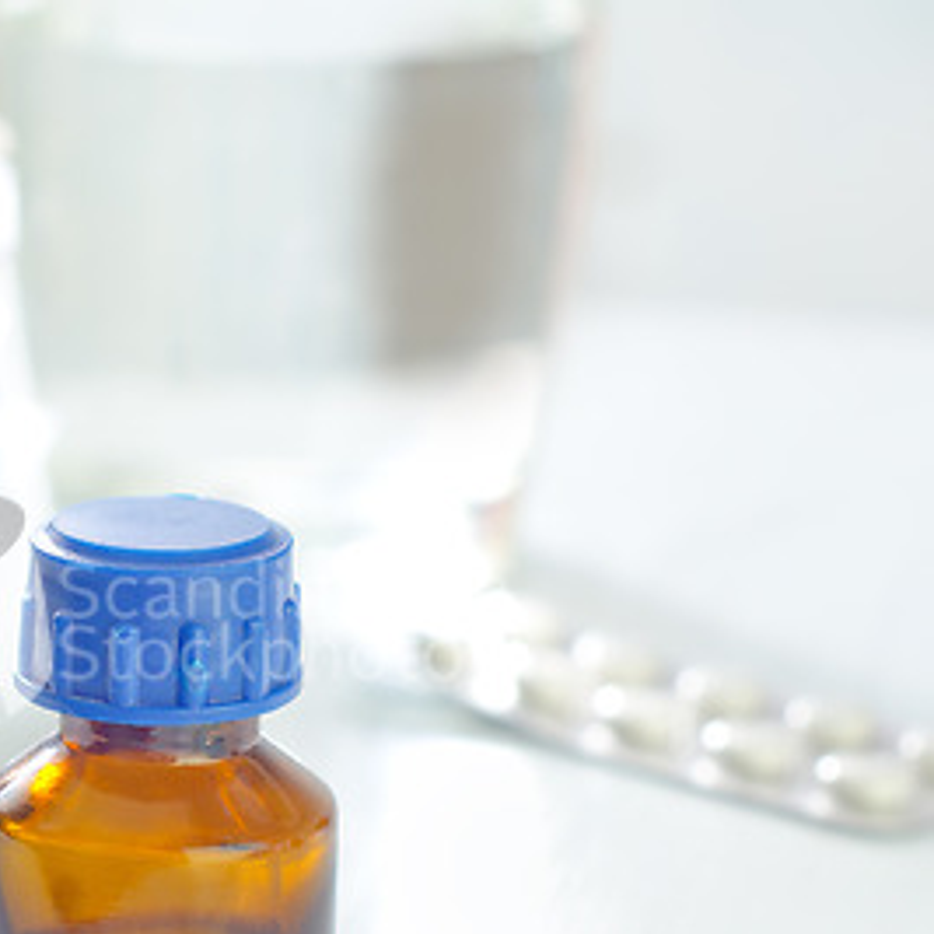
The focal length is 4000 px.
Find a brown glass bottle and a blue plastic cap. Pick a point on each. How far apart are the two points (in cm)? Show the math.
Brown glass bottle: pixel (155, 918), depth ≈ 34.0 cm
Blue plastic cap: pixel (162, 613), depth ≈ 33.0 cm
Offset in the image plane ≈ 2.6 cm
Depth offset = 34.0 - 33.0 = 1.0 cm
Straight-line distance = √(offset in the image plane² + depth offset²) = √(2.6² + 1.0²) = 2.8 cm
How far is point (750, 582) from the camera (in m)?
0.484
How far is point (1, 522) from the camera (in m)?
0.451
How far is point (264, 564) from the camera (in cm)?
33.3
